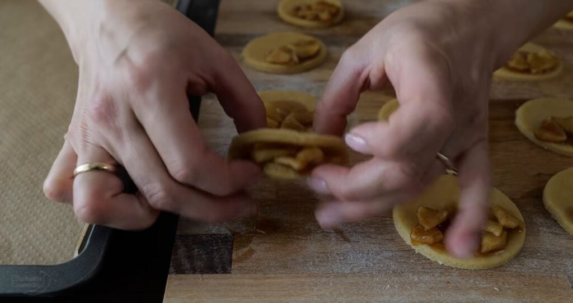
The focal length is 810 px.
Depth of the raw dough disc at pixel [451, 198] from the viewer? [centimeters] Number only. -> 43.8
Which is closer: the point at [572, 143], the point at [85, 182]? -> point at [85, 182]
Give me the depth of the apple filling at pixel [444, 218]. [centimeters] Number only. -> 41.6
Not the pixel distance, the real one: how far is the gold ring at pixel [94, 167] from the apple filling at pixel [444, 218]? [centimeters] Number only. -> 17.7
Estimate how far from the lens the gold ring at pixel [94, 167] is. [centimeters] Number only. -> 36.8
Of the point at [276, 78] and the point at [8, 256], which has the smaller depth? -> point at [8, 256]
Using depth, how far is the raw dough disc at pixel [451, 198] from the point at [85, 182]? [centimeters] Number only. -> 19.4
